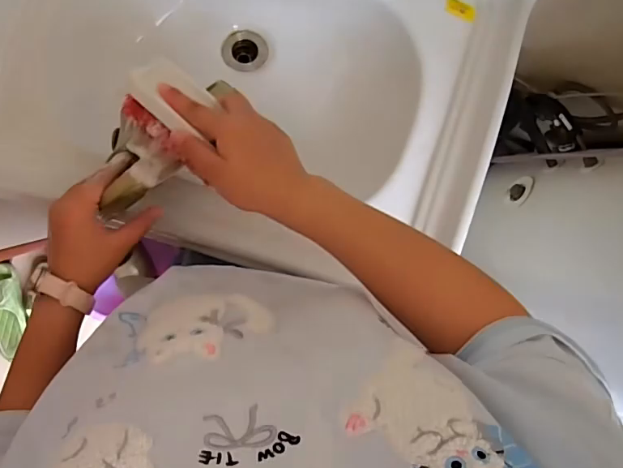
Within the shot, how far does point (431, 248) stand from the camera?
0.354 meters

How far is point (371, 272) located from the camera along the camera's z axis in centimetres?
34.7

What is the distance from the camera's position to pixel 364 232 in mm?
358

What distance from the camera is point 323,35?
1.973 feet

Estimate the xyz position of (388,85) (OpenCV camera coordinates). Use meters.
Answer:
(0.095, -0.184, 0.585)

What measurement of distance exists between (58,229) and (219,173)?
14.6 centimetres

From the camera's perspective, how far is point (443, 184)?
0.561 meters

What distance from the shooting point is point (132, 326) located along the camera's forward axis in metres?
0.341

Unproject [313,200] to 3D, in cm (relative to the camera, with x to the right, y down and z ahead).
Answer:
(0.1, -2.4, 36.4)

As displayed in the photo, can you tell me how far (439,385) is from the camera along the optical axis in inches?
8.76

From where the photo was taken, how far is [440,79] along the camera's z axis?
0.567m

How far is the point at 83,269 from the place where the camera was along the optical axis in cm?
37.1

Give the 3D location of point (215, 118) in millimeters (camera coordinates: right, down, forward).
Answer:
(-73, -94, 384)
